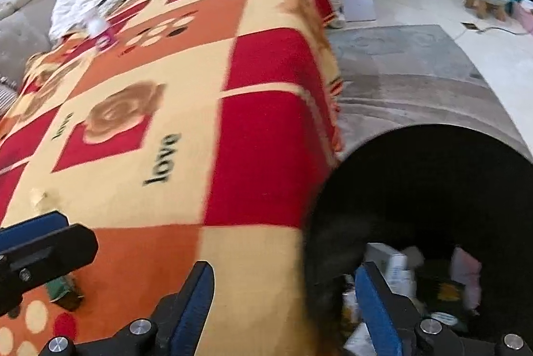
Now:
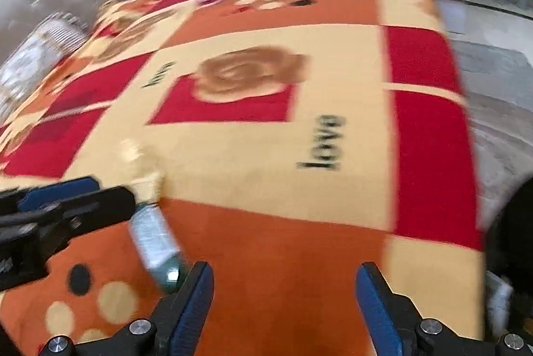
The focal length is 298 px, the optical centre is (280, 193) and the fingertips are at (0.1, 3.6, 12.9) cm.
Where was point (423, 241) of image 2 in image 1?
[231, 227]
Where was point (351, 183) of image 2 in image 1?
[176, 189]
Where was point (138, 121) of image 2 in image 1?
[46, 171]
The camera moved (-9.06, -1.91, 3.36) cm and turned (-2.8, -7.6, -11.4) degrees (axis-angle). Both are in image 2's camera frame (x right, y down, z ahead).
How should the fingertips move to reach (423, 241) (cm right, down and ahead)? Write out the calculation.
Match in image 1: (231, 227)
Lens distortion: too large to triangulate
Depth by eye ≈ 15.4 cm
Right of the camera ≈ 8.2 cm
Down from the camera ≈ 2.7 cm
Offset = (right, down, depth) − fingertips = (8.2, 2.7, 15.4) − (0.1, 3.6, 12.9) = (8.1, -0.9, 2.5) cm
Between the fingers? no
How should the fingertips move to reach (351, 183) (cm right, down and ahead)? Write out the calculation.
Match in image 1: (176, 189)
Lens distortion: small
Corrected for the turn = (176, 189) rotated by (2.8, 7.6, 11.4) degrees = (222, 159)
Shift in x = 222 − 351 = -129 px
Pixels from centre = 222 − 280 = -58 px
Depth = (focal length × move right − pixels from centre × move ahead) ÷ shift = (298 × (-9.06) − (-58) × 3.36) ÷ (-129) = (-2699.88 − (-194.88)) ÷ (-129) = -2505 ÷ (-129) = 19.4 cm
Right of the camera = (x − centre x) × depth ÷ focal length = (351 − 280) × 19.4 ÷ 298 = 4.6 cm
Down from the camera = (y − centre y) × depth ÷ focal length = (183 − 193) × 19.4 ÷ 298 = -0.7 cm
Offset = (right, down, depth) − fingertips = (4.6, -0.7, 19.4) − (0.1, 3.6, 12.9) = (4.5, -4.3, 6.5) cm
Between the fingers? no
